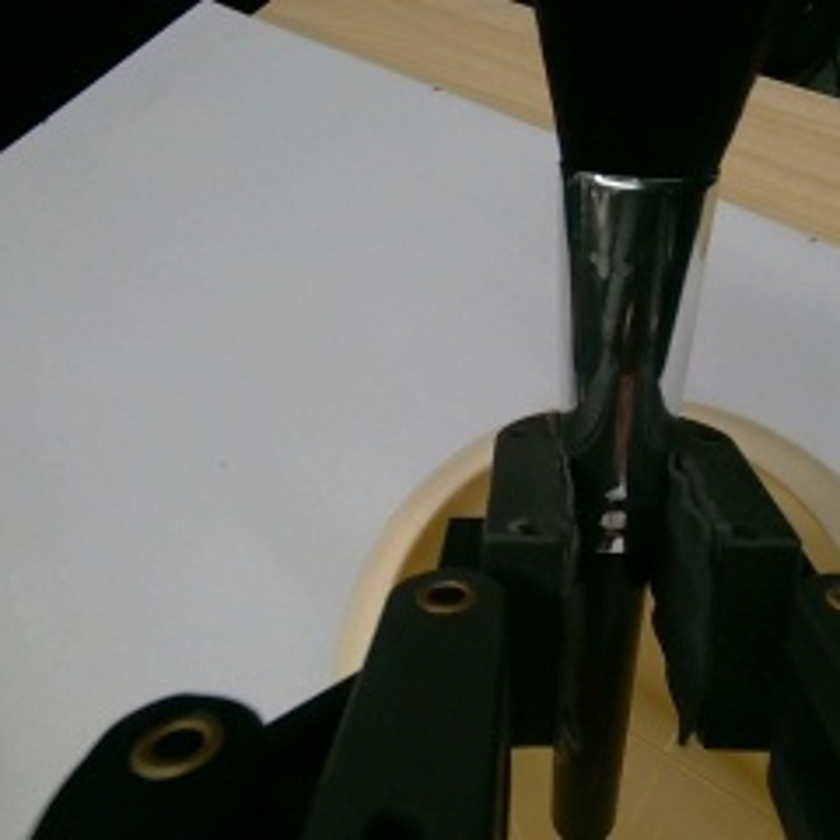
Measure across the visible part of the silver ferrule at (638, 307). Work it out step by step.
Real size ≈ 3.8 cm
Opposite edges: (638, 180), (638, 505)
Apparent size = 505 − 180 = 325 px
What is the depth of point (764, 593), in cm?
7.5
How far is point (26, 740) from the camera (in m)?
0.235
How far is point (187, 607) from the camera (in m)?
0.247
